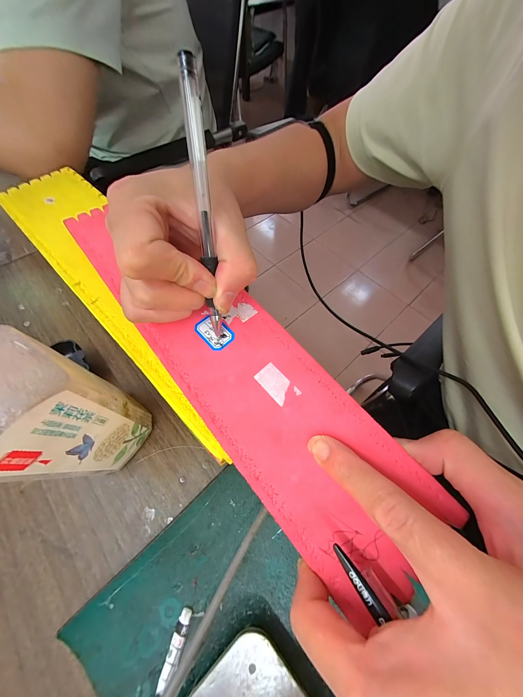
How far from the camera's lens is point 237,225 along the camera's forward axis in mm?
147

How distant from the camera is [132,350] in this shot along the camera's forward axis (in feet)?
0.582

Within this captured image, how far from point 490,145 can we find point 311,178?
153 millimetres

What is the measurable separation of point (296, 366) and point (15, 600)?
25.4cm

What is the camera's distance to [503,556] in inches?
3.79

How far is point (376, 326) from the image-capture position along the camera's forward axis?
1100 millimetres

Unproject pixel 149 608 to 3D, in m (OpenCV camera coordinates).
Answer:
(-0.076, 0.177, 0.163)

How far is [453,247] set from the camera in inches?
9.48

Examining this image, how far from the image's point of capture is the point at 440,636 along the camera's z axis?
0.274ft

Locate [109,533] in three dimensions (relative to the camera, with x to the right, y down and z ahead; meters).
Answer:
(-0.117, 0.143, 0.185)

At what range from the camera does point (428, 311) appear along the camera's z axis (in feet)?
3.601

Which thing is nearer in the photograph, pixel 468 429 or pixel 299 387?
pixel 299 387

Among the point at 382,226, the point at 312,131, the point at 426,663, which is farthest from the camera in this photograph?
the point at 382,226

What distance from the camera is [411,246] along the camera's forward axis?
1.309m

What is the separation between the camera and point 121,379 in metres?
0.240

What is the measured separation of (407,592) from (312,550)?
47mm

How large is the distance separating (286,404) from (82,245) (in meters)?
0.211

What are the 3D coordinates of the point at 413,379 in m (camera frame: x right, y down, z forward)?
(0.188, 0.039, 0.298)

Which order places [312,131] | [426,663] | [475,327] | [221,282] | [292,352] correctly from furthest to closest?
[312,131] → [475,327] → [292,352] → [221,282] → [426,663]

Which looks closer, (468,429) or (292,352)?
(292,352)

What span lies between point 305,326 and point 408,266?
68.1cm

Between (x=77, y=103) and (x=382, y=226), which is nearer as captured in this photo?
(x=77, y=103)

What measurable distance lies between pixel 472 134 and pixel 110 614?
1.460ft
